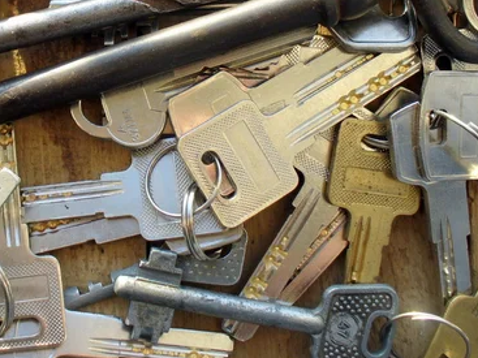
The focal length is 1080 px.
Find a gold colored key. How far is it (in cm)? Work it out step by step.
Location: (366, 197)
Endpoints: (361, 120), (374, 281)
Size in the image = sqrt((374 - 361)**2 + (281 - 120)**2) = 162 px
Actual size ~ 4.3 cm
Depth = focal length * actual size / size in the image = 1080 * 4.3 / 162 = 28.7 cm
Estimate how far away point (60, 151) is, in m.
0.29
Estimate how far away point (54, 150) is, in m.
0.29
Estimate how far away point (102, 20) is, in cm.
27.4
